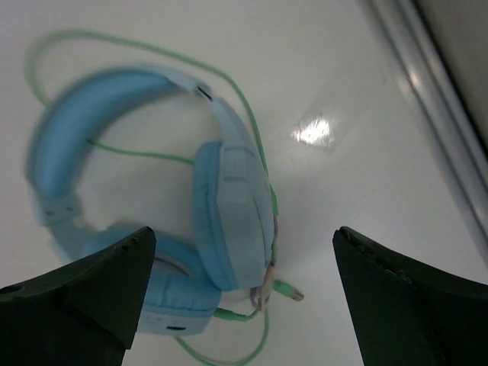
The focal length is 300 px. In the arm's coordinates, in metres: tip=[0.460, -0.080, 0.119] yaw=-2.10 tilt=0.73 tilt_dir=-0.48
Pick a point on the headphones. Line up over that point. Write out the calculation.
Headphones: pixel (231, 201)
Going straight down, the gripper lands at: (248, 210)
Error right in the image ≈ -0.012 m
Error up in the image ≈ 0.006 m
Image right, in the arm's axes = (cos(yaw), sin(yaw)) = (cos(-2.10), sin(-2.10)) = (-0.505, -0.863)
Image up, in the arm's axes = (-sin(yaw), cos(yaw)) = (0.863, -0.505)
Move = error right × image right + error up × image up = -0.012 × (-0.505, -0.863) + 0.006 × (0.863, -0.505) = (0.011, 0.007) m
Target = tip + move = (0.460, -0.080) + (0.011, 0.007) = (0.471, -0.073) m
Length of the move = √(0.011² + 0.007²) = 0.013 m
Already lined up (within 0.02 m)? 0.013 < 0.02, so yes
